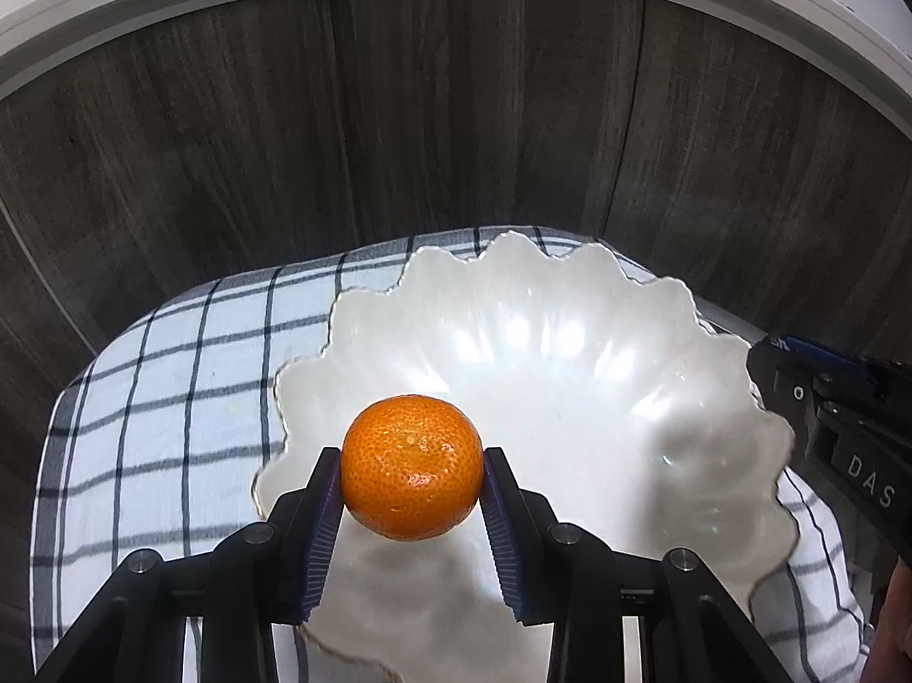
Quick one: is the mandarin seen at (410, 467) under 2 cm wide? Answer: no
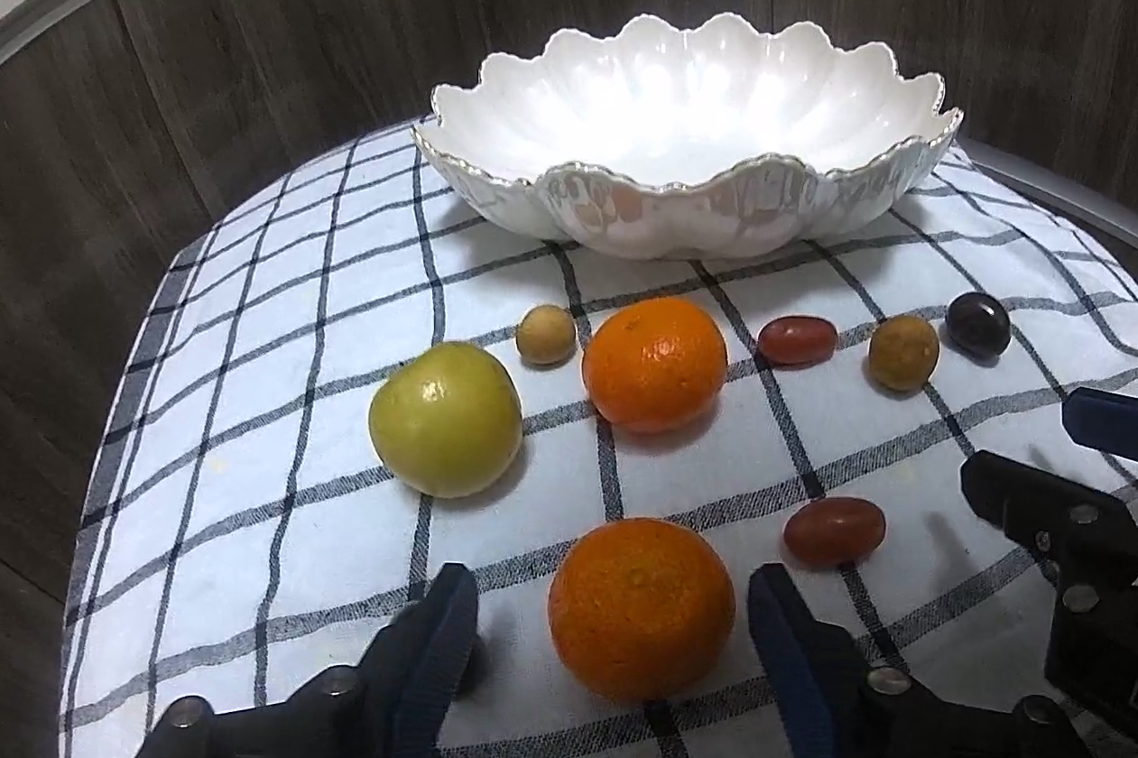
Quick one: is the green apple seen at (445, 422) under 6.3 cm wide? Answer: yes
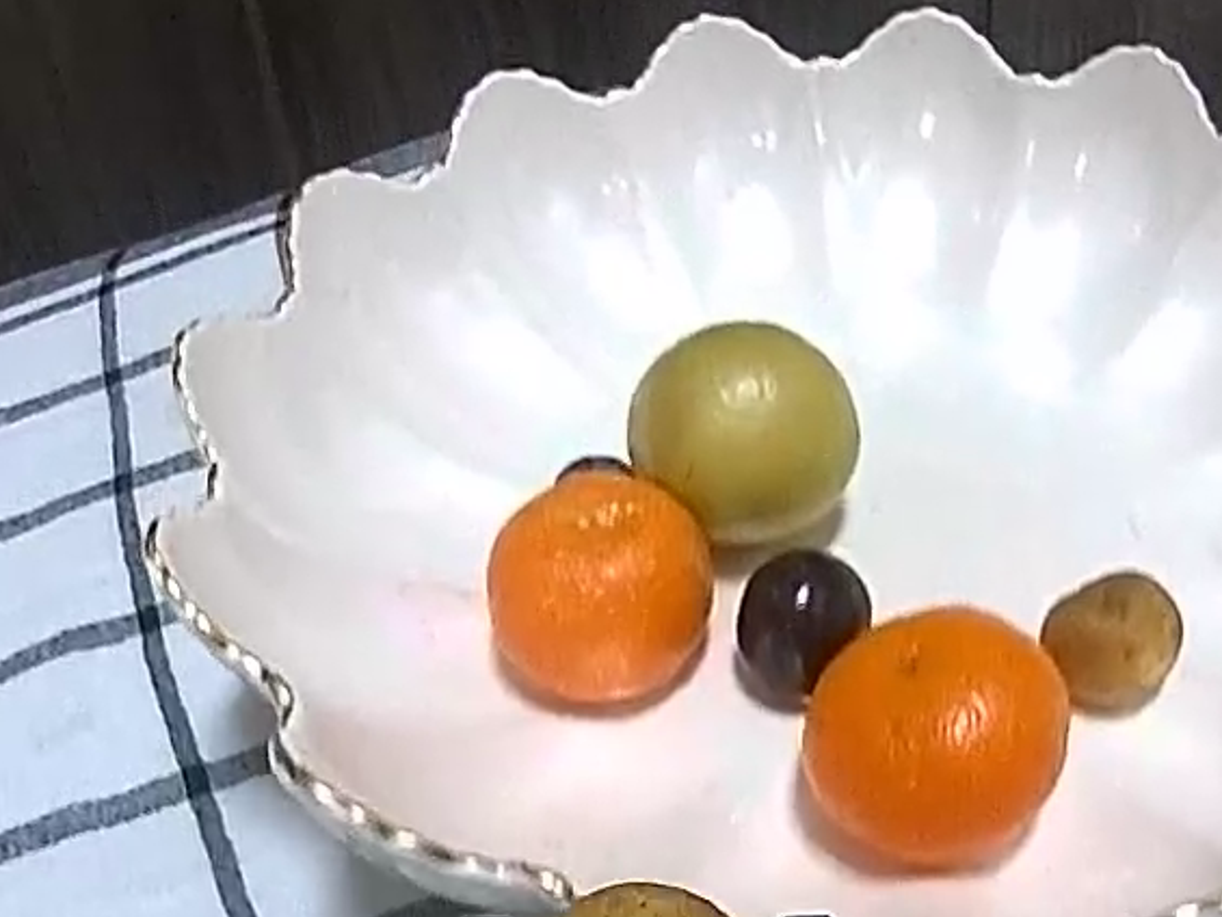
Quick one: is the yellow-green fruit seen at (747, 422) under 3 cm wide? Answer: no
